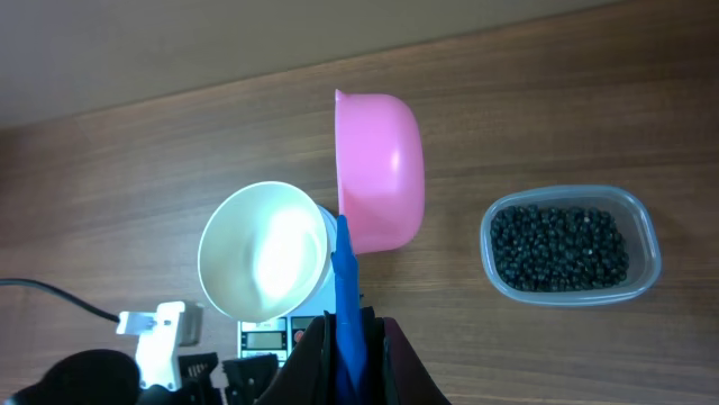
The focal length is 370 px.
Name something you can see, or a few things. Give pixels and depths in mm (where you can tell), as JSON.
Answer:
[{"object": "pink scoop", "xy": [382, 169]}, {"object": "black beads", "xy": [561, 248], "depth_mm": 393}]

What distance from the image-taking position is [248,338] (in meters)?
0.484

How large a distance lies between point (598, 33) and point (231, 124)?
580 mm

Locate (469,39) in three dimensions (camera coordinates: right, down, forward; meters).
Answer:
(0.175, -0.250, 0.560)

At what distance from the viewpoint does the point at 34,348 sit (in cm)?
59.6

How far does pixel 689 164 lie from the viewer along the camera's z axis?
427mm

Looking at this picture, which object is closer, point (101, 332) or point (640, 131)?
point (640, 131)

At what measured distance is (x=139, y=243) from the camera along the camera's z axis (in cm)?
60.6

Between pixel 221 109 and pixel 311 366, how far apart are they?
657mm

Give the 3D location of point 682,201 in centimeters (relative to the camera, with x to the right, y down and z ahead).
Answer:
(37.8, 0.0, 41.7)

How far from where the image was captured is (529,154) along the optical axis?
0.481m

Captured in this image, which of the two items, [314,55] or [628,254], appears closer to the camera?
[628,254]

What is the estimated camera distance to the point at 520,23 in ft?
1.790

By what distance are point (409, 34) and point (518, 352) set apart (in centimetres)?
47.2

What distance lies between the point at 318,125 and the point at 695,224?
0.500 metres

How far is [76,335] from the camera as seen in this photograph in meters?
0.582

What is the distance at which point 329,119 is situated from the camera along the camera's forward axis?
0.581 metres
